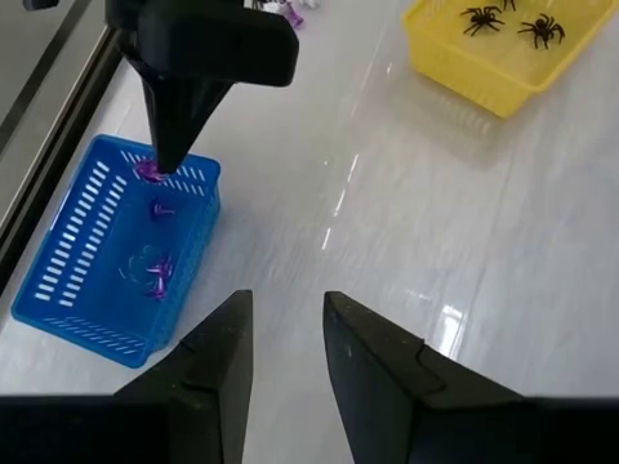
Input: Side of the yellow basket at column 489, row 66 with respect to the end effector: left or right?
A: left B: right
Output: B
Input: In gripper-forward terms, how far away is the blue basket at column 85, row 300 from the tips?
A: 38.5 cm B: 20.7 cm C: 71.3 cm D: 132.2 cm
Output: B
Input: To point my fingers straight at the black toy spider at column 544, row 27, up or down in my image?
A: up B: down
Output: A
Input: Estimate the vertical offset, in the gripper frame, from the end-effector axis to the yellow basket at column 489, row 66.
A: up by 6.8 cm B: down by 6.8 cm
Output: A
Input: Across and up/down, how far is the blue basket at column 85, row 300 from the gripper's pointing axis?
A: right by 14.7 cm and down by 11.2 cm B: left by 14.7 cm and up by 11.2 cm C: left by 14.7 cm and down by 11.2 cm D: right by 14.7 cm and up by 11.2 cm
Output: C
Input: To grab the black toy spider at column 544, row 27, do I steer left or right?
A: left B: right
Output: B
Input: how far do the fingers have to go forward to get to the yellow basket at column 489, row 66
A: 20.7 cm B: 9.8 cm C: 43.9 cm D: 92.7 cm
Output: A
